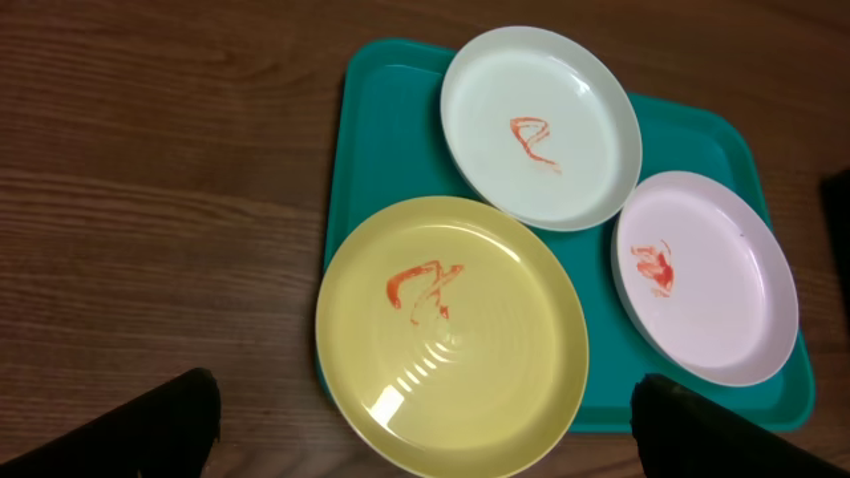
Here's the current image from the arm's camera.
> Select right or left: where are the gripper jaws relative to the turquoise tray at (393, 166) in the photo?
A. right
B. left
A
> Would the gripper be described as being to the right of the yellow-green plate at (453, 332)?
A. Yes
B. No
B
> Please state whether the yellow-green plate at (453, 332) is down or up from the turquoise tray at (393, 166) in the image frame.
A. up
B. down
B
